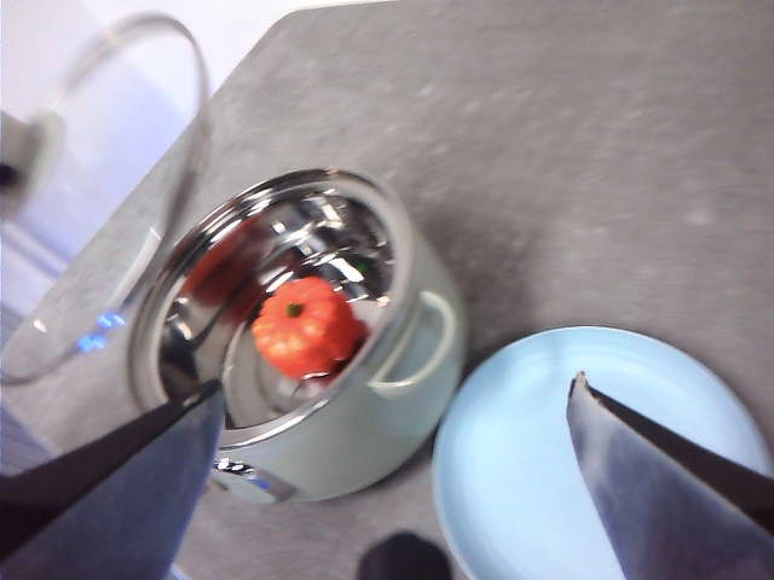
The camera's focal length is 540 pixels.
Prompt: How far do I need to slide sideways to line up with the pumpkin?
A) right: 0.065 m B) left: 0.065 m
Response: B

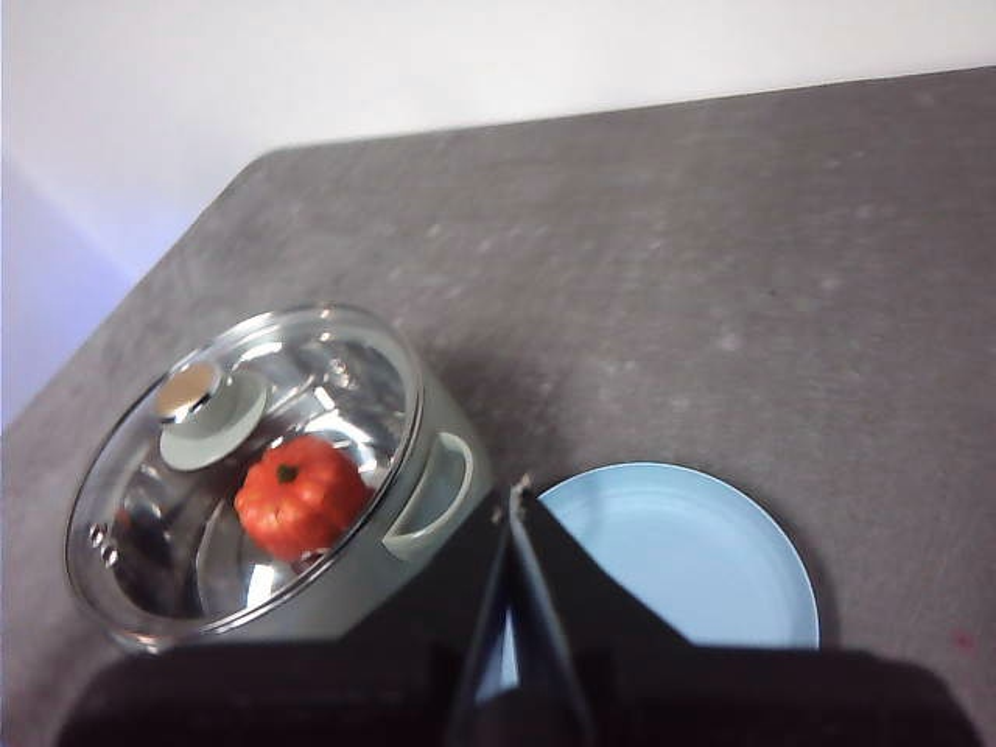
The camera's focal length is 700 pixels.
Prompt: How far do I need to slide sideways to line up with the orange-red pumpkin?
A) right: 0.129 m B) left: 0.129 m
Response: B

